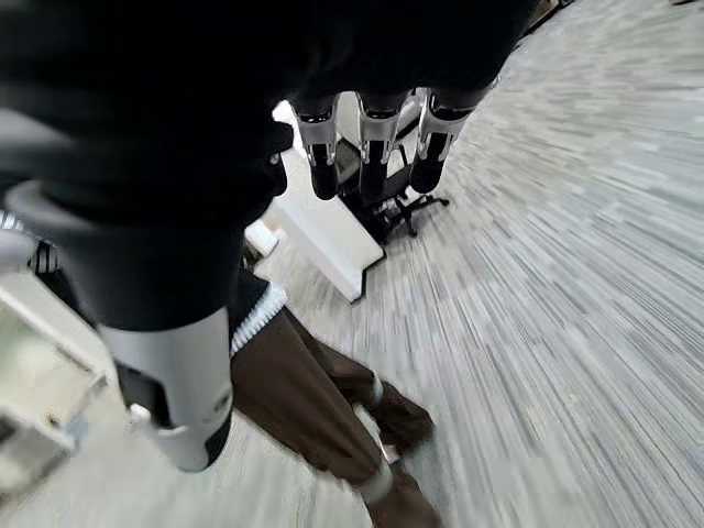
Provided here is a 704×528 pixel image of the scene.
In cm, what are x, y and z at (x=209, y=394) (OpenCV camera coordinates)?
(-5.3, 4.8, 14.6)

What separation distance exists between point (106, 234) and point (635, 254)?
50.41 inches

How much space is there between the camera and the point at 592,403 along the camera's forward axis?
780 millimetres

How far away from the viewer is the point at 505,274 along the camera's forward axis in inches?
50.12

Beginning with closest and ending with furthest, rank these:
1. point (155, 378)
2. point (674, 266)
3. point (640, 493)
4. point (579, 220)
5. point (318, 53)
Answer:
point (318, 53)
point (155, 378)
point (640, 493)
point (674, 266)
point (579, 220)

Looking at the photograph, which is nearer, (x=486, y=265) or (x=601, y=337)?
(x=601, y=337)

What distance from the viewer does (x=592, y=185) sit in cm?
132.2

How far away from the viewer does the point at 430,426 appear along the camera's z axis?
35.81 inches

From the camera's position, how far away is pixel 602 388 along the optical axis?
78.8cm

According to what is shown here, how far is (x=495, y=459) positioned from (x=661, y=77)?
1855 millimetres

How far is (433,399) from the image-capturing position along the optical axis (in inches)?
41.91

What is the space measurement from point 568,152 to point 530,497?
4.957 ft

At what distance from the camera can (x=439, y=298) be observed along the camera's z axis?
1.419 metres

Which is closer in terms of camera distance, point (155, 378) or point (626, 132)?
point (155, 378)

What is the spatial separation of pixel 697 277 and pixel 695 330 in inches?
6.30

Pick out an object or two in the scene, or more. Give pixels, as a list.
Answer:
- striped grey floor (572,308)

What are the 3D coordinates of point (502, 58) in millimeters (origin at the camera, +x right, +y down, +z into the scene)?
(34, -45, 71)

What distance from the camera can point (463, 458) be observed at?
0.882 metres
